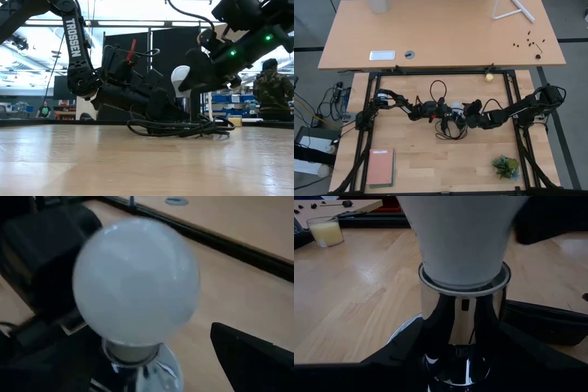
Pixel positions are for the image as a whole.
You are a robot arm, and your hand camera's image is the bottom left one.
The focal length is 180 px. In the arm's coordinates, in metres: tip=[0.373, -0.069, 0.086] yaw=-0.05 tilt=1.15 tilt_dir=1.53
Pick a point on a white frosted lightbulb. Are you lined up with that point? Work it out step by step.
White frosted lightbulb: at (135, 284)
Spot straight below the gripper: (157, 327)
Offset right in the image ≈ -0.011 m
Offset up in the image ≈ -0.012 m (as if seen from straight overhead; perspective puts the point's pixel above the landing spot)
Image right, in the arm's axes = (cos(yaw), sin(yaw)) = (cos(-0.05), sin(-0.05)) = (0.999, -0.050)
Image up, in the arm's axes = (-sin(yaw), cos(yaw)) = (0.050, 0.999)
Move = offset right * image right + offset up * image up = -0.011 * (0.999, -0.050) + (-0.012) * (0.050, 0.999) = (-0.012, -0.011) m
Target = tip + move = (0.373, -0.069) + (-0.012, -0.011) = (0.361, -0.080) m
Length of the move = sqrt((-0.012)^2 + (-0.011)^2) = 0.016 m
Lined up (within 0.02 m)? 0.016 < 0.02, so yes
